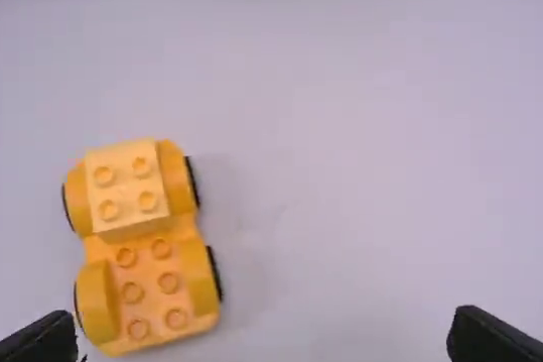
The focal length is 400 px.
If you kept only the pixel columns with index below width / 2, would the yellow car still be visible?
Yes
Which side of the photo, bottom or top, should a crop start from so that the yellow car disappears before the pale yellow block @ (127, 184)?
Bottom
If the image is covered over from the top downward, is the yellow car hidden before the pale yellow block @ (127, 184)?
No
